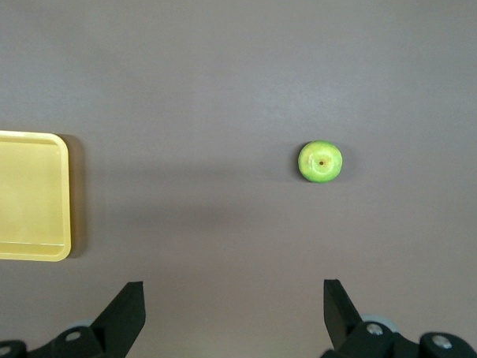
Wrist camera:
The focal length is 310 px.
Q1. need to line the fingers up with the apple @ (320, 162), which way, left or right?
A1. right

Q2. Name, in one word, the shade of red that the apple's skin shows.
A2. Green

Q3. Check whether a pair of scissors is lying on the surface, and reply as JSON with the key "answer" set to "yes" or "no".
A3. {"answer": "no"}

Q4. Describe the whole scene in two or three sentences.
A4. A plain grey surface holds a yellow tray, partly cut off at the left edge, and a single apple to the right. Two black gripper fingers reach in from the bottom of the view.

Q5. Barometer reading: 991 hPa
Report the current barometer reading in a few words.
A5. 991 hPa

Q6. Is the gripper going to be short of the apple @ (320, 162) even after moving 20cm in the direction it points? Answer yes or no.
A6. yes

